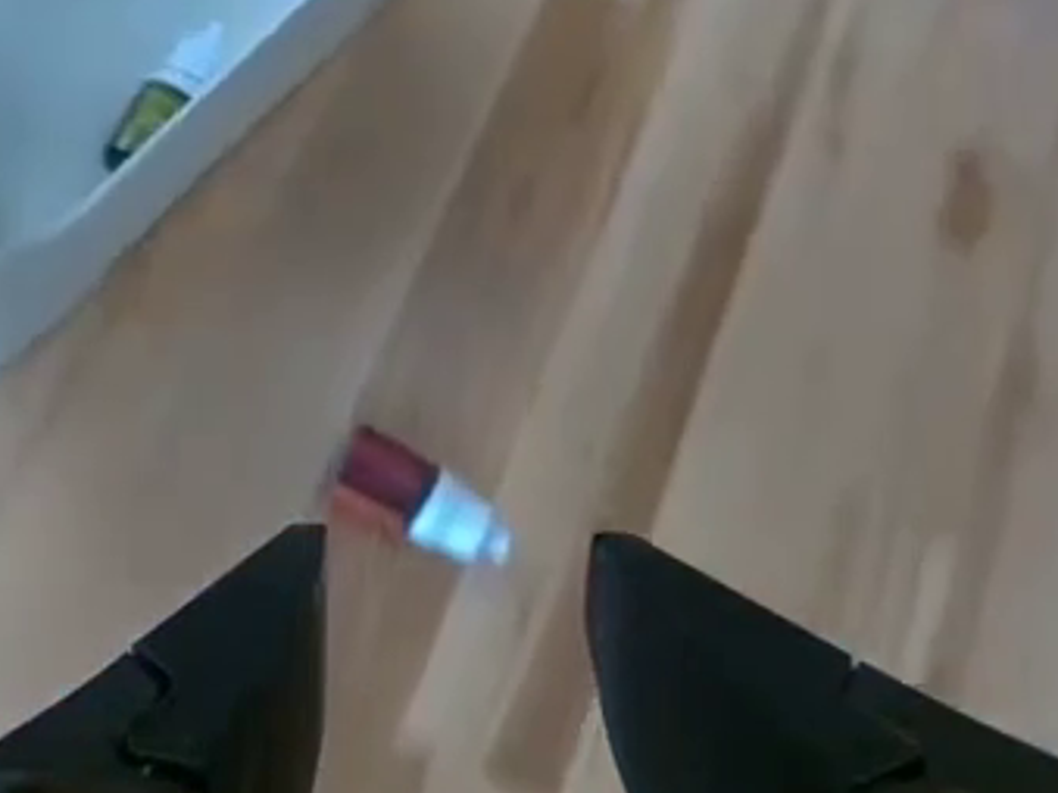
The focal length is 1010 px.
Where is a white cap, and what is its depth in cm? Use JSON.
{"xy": [416, 497], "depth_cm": 25.0}
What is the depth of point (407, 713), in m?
0.252
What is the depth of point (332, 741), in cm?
24.7
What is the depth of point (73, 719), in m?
0.064
